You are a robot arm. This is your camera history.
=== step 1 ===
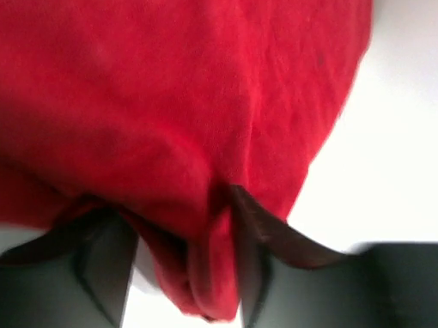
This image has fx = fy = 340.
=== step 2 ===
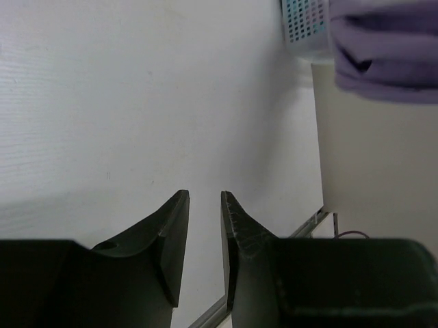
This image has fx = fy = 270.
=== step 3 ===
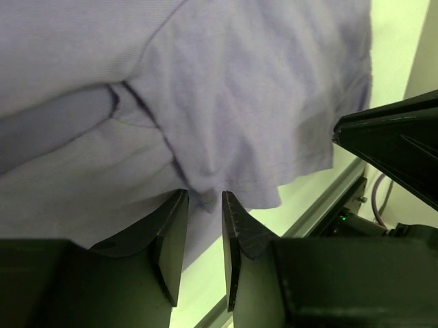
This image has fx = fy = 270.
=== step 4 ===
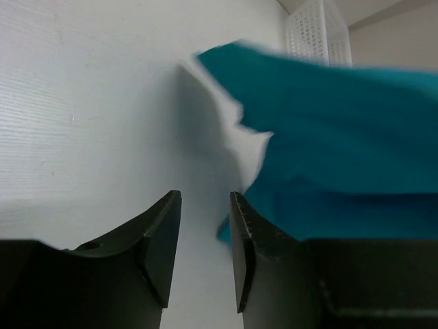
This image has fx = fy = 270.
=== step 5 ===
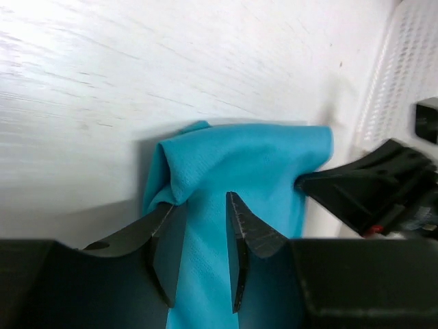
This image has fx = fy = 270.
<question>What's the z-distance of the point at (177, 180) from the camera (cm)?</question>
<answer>13.1</answer>
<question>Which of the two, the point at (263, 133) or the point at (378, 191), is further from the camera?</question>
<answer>point at (378, 191)</answer>
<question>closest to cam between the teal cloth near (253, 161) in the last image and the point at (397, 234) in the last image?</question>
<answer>teal cloth near (253, 161) in the last image</answer>
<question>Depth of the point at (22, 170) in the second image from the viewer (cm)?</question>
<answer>19.5</answer>
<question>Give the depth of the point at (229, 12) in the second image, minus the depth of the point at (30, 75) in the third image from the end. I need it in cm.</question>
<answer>33.5</answer>
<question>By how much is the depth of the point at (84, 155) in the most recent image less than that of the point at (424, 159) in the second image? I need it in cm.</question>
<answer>52.8</answer>
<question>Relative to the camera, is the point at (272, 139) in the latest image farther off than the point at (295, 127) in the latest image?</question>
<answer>Nope</answer>
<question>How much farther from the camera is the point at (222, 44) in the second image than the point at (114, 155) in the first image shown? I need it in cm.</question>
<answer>29.3</answer>
